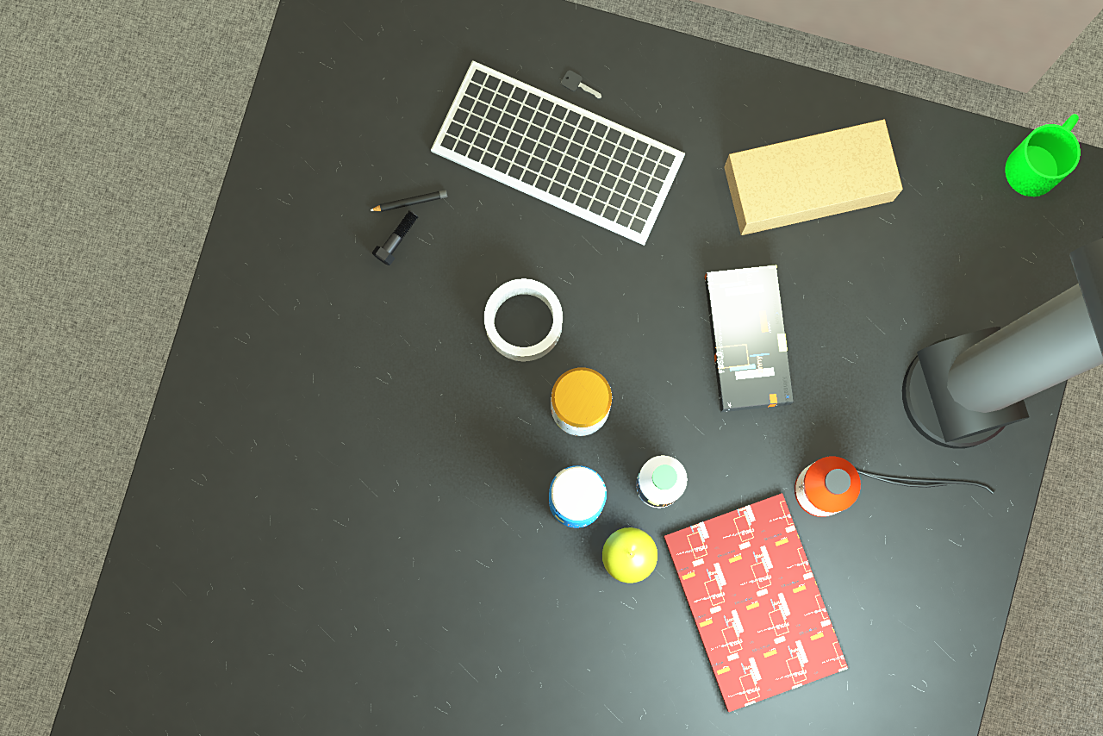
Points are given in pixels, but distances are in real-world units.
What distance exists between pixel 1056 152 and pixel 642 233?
0.541 m

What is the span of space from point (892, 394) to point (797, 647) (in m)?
0.344

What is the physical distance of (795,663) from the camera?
243.5 centimetres

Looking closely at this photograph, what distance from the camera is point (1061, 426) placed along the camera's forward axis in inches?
134.12

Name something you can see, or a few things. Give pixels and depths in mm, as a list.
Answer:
- pen [411, 201]: 2517 mm
- jar [576, 496]: 2337 mm

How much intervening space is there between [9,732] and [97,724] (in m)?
0.979

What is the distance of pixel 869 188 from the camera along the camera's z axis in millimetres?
2457

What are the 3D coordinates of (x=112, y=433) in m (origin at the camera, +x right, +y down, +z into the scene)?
(-0.762, 0.113, 3.400)

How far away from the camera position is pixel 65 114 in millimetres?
3475

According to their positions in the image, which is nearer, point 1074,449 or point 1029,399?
point 1029,399

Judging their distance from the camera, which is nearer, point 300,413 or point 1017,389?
point 1017,389

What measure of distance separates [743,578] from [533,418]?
0.332 metres

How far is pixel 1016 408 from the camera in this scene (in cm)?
235.3

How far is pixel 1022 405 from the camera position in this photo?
7.763ft

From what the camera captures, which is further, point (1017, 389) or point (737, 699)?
point (737, 699)

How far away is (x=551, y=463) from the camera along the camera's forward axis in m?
2.483

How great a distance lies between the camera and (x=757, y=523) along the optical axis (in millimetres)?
2457

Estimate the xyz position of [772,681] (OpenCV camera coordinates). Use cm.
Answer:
(27.4, 38.9, 243.2)
